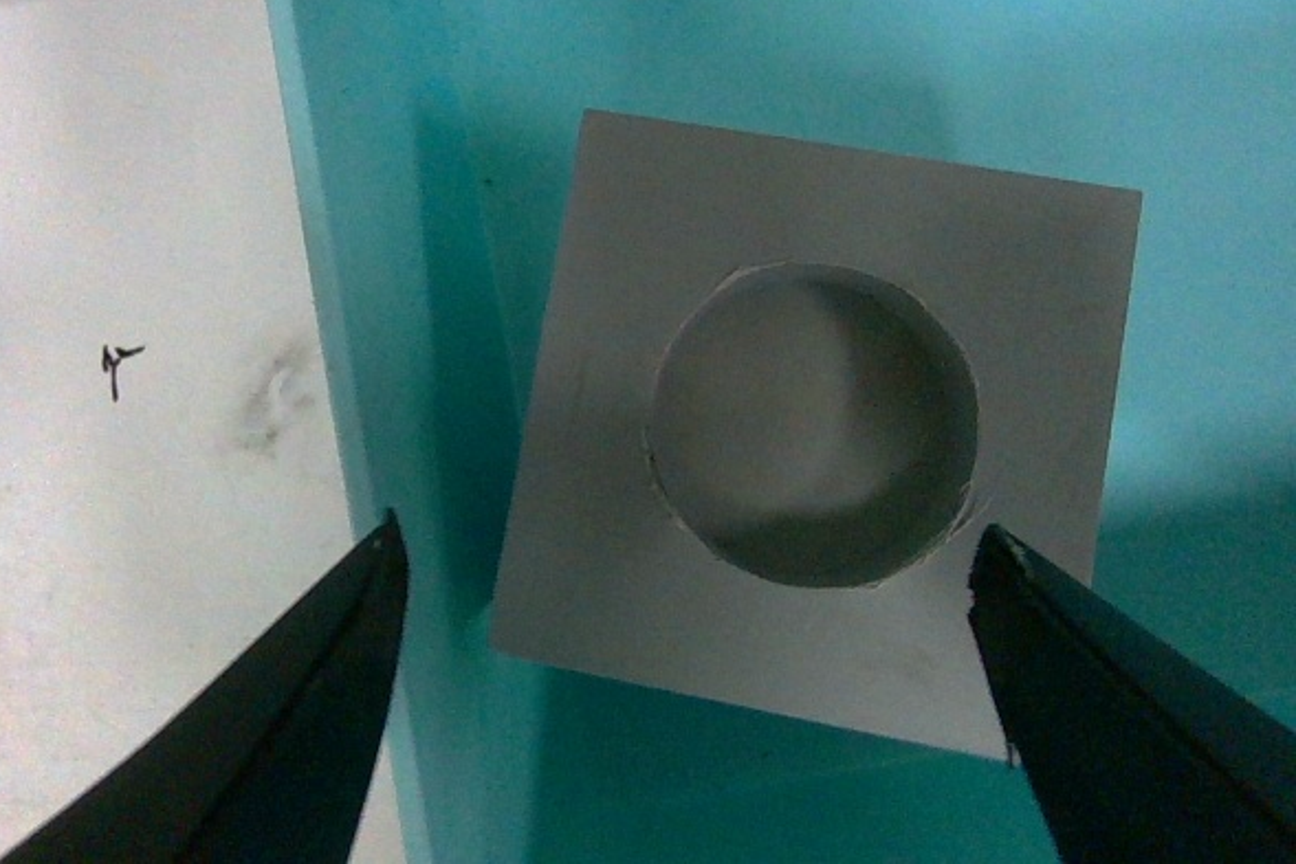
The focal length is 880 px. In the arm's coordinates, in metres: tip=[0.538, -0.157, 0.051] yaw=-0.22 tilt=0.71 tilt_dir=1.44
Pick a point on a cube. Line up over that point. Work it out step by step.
Cube: pixel (614, 317)
Where the gripper would land: (661, 528)
Error right in the image ≈ -0.008 m
Error up in the image ≈ 0.032 m
Image right, in the arm's axes = (cos(yaw), sin(yaw)) = (cos(-0.22), sin(-0.22)) = (0.976, -0.218)
Image up, in the arm's axes = (-sin(yaw), cos(yaw)) = (0.218, 0.976)
Move = error right · image right + error up · image up = -0.008 · (0.976, -0.218) + 0.032 · (0.218, 0.976) = (-0.001, 0.033) m
Target = tip + move = (0.538, -0.157) + (-0.001, 0.033) = (0.537, -0.124) m
Length of the move = √((-0.001)² + 0.033²) = 0.033 m
Lined up to begin with (within 0.02 m)? 0.033 ≥ 0.02, so no
